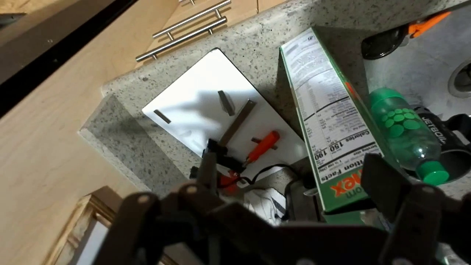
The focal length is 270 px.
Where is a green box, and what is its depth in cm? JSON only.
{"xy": [340, 131], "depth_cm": 23.3}
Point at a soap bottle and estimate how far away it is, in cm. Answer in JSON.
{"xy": [414, 144], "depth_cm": 51.0}
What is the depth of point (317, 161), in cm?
22.9
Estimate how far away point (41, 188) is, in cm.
33.7
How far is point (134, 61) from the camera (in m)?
0.608
